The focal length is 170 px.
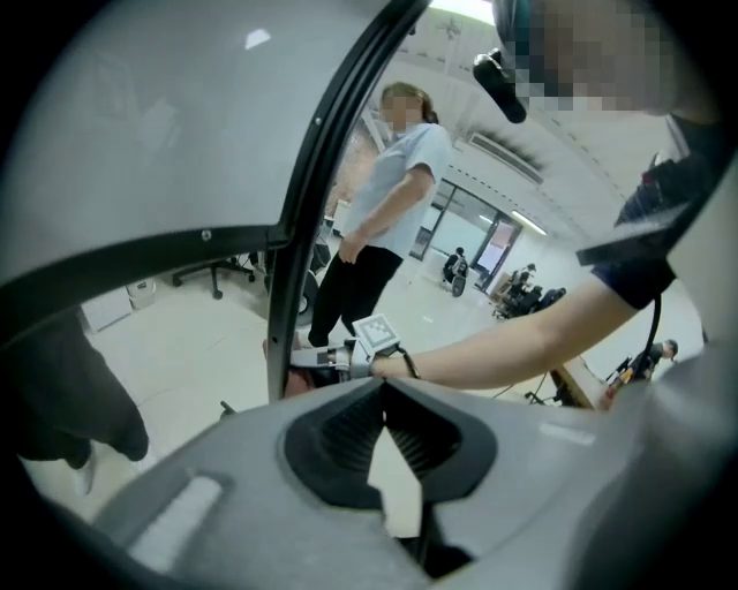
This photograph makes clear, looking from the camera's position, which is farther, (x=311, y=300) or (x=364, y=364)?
(x=311, y=300)

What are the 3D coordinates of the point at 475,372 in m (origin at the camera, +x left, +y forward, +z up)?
(-0.163, 0.259, -0.131)

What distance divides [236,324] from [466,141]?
12.339 ft

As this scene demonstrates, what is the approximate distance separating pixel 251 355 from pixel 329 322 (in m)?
0.460

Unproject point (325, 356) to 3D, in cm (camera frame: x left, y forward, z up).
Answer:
(8.8, 28.4, -10.6)

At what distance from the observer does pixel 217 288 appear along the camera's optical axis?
38.14 inches

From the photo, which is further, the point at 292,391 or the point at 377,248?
the point at 377,248

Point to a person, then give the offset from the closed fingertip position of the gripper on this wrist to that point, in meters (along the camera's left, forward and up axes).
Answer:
(386, 207), offset (-0.026, 0.508, 0.377)

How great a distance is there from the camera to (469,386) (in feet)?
0.881

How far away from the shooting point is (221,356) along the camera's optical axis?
692mm

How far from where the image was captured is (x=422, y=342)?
1727 millimetres

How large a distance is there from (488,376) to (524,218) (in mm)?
5278

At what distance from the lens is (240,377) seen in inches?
26.27

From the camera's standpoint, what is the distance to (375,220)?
63.6 centimetres

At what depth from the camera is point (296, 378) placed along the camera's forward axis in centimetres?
26.1

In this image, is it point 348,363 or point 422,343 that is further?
point 422,343

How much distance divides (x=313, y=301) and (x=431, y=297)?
2.167 m

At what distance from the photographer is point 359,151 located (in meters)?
3.118
